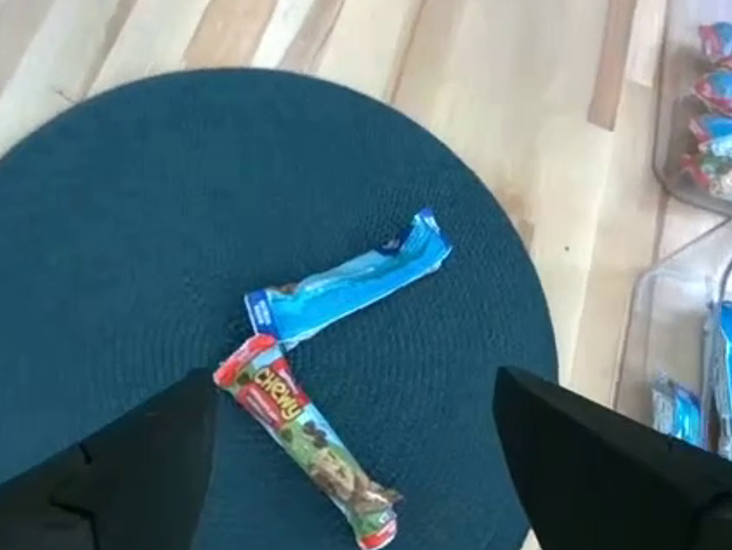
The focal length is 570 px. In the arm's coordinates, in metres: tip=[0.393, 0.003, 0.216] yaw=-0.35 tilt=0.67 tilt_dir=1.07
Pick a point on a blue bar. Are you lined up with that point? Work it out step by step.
Blue bar: at (346, 288)
Going straight down, the gripper lands at: (290, 448)
Offset right in the image ≈ 0.030 m
Offset up in the image ≈ 0.090 m
Image right, in the arm's axes = (cos(yaw), sin(yaw)) = (cos(-0.35), sin(-0.35)) = (0.939, -0.343)
Image up, in the arm's axes = (-sin(yaw), cos(yaw)) = (0.343, 0.939)
Move = offset right × image right + offset up × image up = 0.030 × (0.939, -0.343) + 0.090 × (0.343, 0.939) = (0.059, 0.074) m
New position = tip + move = (0.393, 0.003) + (0.059, 0.074) = (0.452, 0.077) m
Length of the move = √(0.059² + 0.074²) = 0.095 m
Lined up (within 0.02 m)? 0.095 ≥ 0.02, so no
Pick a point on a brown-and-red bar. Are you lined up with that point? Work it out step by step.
Brown-and-red bar: at (309, 439)
Going straight down, the gripper lands at: (290, 448)
Offset right in the image ≈ 0.010 m
Offset up in the image ≈ 0.005 m
Image right, in the arm's axes = (cos(yaw), sin(yaw)) = (cos(-0.35), sin(-0.35)) = (0.939, -0.343)
Image up, in the arm's axes = (-sin(yaw), cos(yaw)) = (0.343, 0.939)
Move = offset right × image right + offset up × image up = 0.010 × (0.939, -0.343) + 0.005 × (0.343, 0.939) = (0.011, 0.001) m
New position = tip + move = (0.393, 0.003) + (0.011, 0.001) = (0.404, 0.004) m
Length of the move = √(0.011² + 0.001²) = 0.011 m
Lined up (within 0.02 m)? 0.011 < 0.02, so yes
